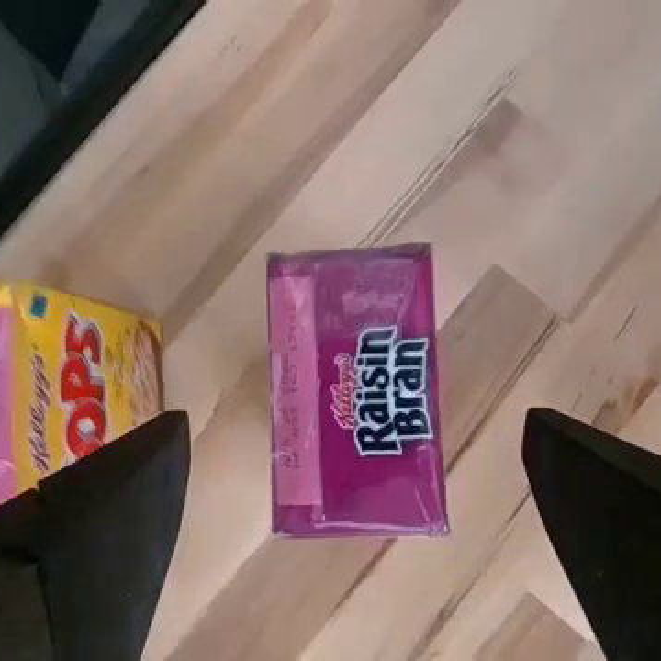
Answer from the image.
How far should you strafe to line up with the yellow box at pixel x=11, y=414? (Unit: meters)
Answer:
Looks like 0.087 meters to the left.
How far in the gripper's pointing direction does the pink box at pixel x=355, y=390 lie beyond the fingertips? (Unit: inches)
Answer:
The pink box at pixel x=355, y=390: 1.3 inches.
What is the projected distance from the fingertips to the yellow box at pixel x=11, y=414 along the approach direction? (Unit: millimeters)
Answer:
Around 40 millimeters to go.
